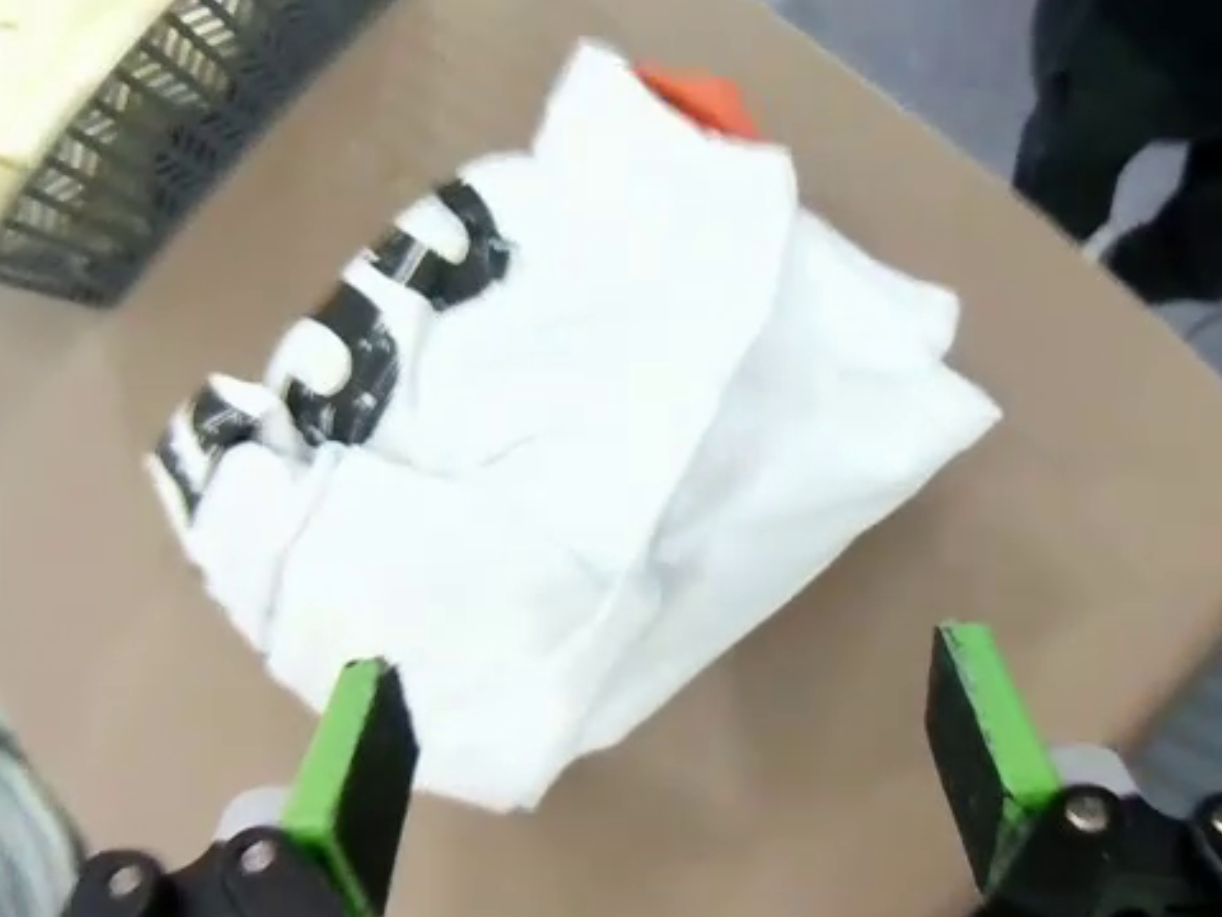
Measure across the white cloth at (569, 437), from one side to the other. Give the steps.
True span ≈ 20.5 cm
Edge pixels: (389, 237), (745, 633)
Apparent span = sqrt((745 - 389)^2 + (633 - 237)^2) = 532 px
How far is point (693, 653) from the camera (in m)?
0.340
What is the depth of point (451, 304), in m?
0.333
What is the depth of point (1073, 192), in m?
0.838
